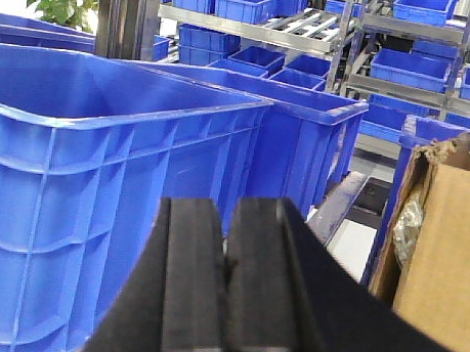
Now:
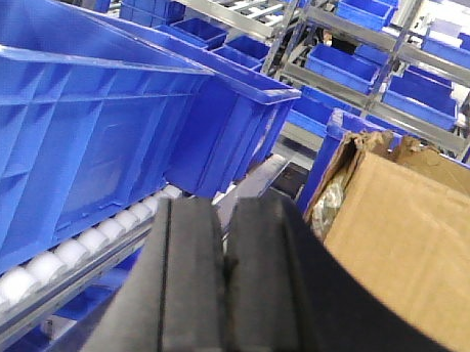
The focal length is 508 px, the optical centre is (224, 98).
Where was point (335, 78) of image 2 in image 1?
[404, 81]
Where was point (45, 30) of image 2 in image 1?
[110, 88]
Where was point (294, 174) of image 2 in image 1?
[377, 189]
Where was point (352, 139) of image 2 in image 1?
[422, 153]
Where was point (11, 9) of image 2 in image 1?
[77, 76]
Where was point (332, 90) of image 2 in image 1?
[403, 94]
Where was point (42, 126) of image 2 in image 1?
[116, 185]
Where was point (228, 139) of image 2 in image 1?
[300, 165]
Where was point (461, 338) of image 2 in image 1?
out of view
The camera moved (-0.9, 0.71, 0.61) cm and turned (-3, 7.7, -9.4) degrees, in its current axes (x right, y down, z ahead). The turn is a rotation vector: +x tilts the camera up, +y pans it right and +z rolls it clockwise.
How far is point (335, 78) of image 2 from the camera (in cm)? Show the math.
Same point in image 1: (404, 81)
Lens distortion: small
With the camera's turn undone = (404, 81) rotated by (3, -7.7, 9.4) degrees = (333, 79)
Parallax in x = 333 − 335 = -2 px, too small to triangulate
Depth by eye ≈ 229.1 cm
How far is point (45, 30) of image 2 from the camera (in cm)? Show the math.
Same point in image 1: (110, 88)
Lens distortion: small
With the camera's turn undone = (110, 88) rotated by (3, -7.7, 9.4) degrees = (41, 35)
Parallax in y = 35 − 30 = 5 px, too small to triangulate
Depth by eye ≈ 66.7 cm
